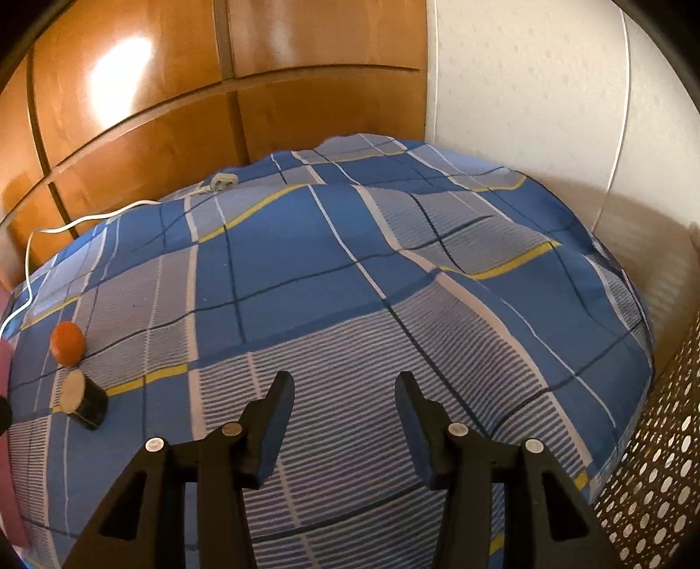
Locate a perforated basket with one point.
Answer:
(656, 472)

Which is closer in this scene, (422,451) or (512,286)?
(422,451)

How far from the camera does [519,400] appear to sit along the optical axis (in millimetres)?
95

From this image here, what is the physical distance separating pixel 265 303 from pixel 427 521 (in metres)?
0.164

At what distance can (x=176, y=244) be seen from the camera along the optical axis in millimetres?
249

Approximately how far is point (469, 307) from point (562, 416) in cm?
8.3

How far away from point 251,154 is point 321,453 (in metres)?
0.479

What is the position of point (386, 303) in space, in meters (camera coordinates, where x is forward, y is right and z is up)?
(0.177, 0.028, 0.001)

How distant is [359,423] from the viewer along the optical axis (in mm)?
123

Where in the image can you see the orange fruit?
(67, 343)

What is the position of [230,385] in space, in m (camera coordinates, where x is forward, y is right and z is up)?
(0.139, -0.064, -0.045)

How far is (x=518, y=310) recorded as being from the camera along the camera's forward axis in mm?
160

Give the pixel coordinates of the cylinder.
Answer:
(83, 404)

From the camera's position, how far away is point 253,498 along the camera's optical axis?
94mm

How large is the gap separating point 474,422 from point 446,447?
0.189 feet

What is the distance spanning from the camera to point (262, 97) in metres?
0.341

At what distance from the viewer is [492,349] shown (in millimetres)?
122

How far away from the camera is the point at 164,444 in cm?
6.1

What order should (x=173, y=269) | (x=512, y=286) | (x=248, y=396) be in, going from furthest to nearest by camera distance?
1. (x=173, y=269)
2. (x=512, y=286)
3. (x=248, y=396)

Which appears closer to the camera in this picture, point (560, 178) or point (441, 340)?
point (441, 340)
